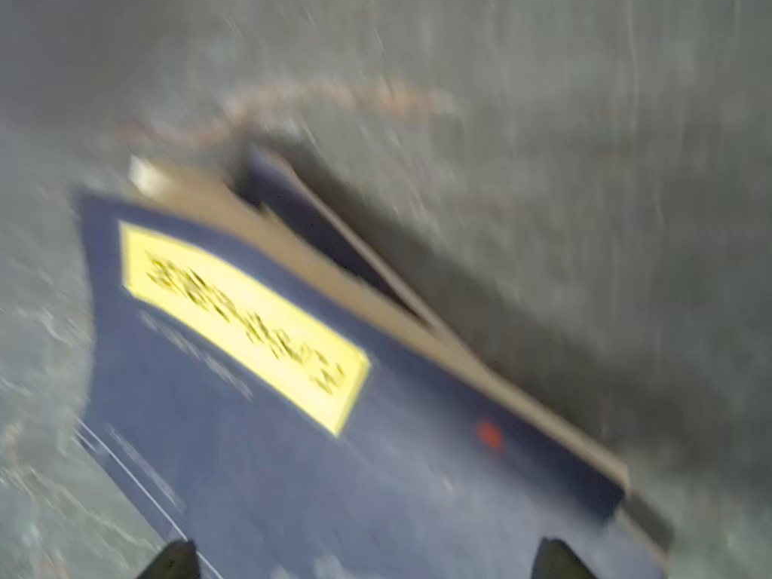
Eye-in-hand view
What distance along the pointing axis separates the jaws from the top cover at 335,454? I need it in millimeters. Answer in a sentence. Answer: It's 65 millimeters.
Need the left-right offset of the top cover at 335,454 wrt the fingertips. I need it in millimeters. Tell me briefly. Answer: Estimate: 7 millimeters to the left.
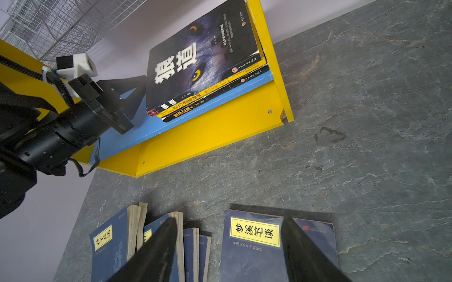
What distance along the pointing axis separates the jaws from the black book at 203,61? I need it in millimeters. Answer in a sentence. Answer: It's 215 millimeters.
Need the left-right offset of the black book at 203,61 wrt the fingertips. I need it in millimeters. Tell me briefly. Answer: Estimate: 37 millimeters to the left.
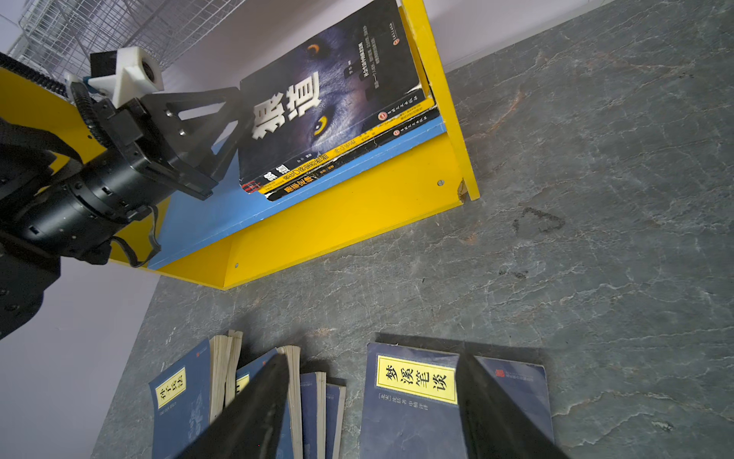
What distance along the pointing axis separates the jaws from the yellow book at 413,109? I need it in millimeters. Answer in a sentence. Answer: It's 182 millimeters.
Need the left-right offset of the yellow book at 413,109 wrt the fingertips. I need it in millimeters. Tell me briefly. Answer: Estimate: 41 millimeters to the right.
